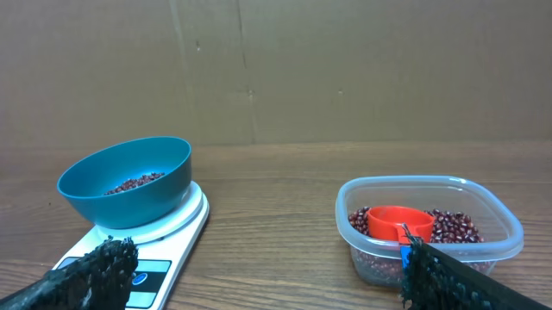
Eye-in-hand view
what depth is the orange scoop at <385, 224> at
(Unit: meters) Answer in a sentence.
Seen from the camera, the orange scoop at <385, 224> lies at a depth of 0.273 metres.
Can you tell me the distance from the gripper's fingers to the bowl at <122, 210> (meters)? Answer in a sentence.
The distance separating the bowl at <122, 210> from the fingertips is 0.282 metres.
fingertips to the scale at <166, 238>, forward component along the tool axis only (meters)? Answer in a sentence.
Looking down the gripper's axis, the fingertips are behind the scale at <166, 238> by 0.200 metres.
